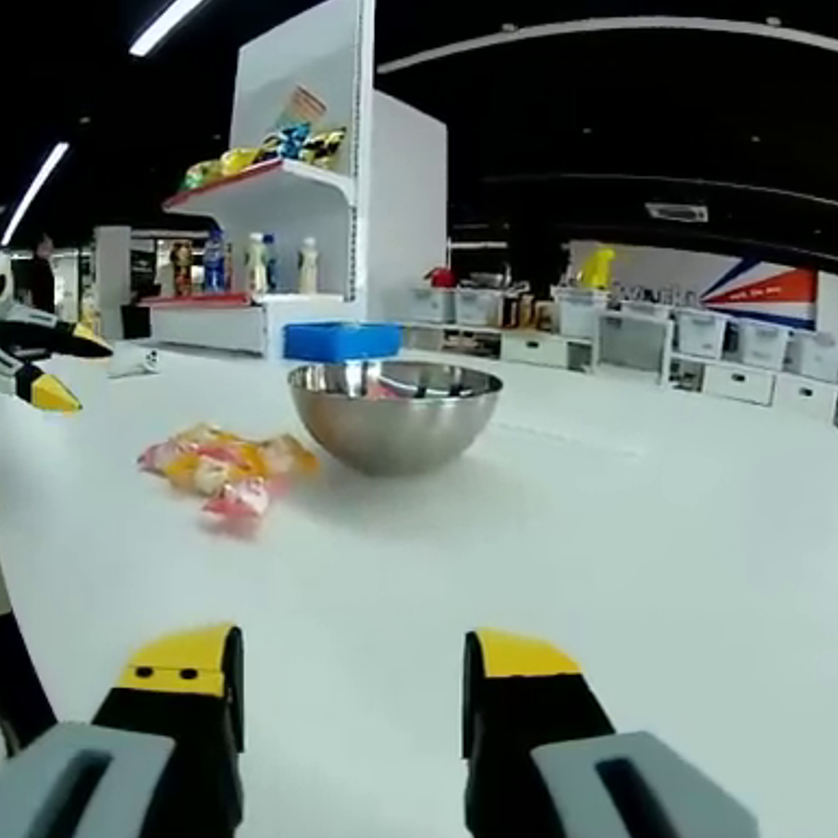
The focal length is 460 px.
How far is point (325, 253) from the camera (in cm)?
137.3
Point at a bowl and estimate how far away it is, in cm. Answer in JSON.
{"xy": [397, 410], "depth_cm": 33.8}
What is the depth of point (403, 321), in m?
3.182
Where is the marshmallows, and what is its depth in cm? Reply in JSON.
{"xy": [223, 471], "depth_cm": 37.2}
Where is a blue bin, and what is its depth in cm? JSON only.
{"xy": [338, 340], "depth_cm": 107.9}
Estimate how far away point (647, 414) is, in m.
0.682
